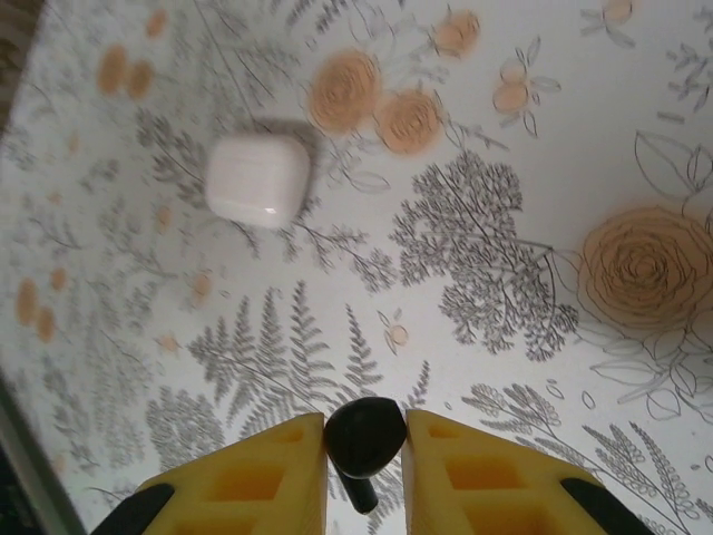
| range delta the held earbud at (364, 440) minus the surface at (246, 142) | -12.9 centimeters |
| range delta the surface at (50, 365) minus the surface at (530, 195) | 17.2 centimeters |
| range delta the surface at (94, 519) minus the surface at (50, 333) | -5.0 centimeters |
